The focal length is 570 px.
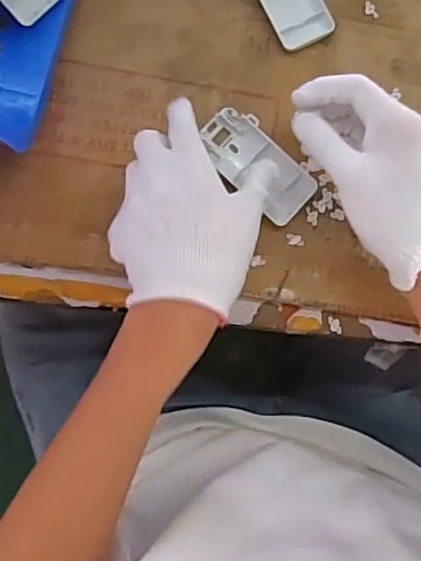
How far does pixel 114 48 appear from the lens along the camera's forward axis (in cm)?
43.3

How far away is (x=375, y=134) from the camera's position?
0.35 m

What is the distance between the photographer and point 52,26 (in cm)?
40.6

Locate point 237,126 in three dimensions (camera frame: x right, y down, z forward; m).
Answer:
(0.021, -0.120, 0.429)

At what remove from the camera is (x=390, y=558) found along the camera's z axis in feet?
1.33

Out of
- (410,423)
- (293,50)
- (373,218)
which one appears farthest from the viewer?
(410,423)

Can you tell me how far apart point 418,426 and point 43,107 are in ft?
1.53

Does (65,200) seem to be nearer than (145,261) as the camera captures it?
No

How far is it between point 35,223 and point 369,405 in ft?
1.21

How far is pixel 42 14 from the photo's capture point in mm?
398

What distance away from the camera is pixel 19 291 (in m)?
0.45

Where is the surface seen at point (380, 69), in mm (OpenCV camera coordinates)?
(137, -171, 432)

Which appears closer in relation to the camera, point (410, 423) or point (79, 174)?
point (79, 174)

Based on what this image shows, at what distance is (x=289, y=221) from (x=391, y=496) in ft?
0.76

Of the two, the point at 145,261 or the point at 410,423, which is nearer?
the point at 145,261

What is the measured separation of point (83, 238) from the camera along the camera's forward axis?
0.44 metres

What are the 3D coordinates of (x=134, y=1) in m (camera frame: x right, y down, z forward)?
(-0.062, -0.223, 0.432)

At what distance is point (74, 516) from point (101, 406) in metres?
0.06

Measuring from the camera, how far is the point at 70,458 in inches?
14.74

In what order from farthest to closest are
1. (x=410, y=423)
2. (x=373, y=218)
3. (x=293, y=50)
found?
(x=410, y=423) → (x=293, y=50) → (x=373, y=218)

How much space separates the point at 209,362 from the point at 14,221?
273 millimetres

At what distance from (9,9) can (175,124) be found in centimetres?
14.0

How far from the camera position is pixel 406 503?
47.2cm
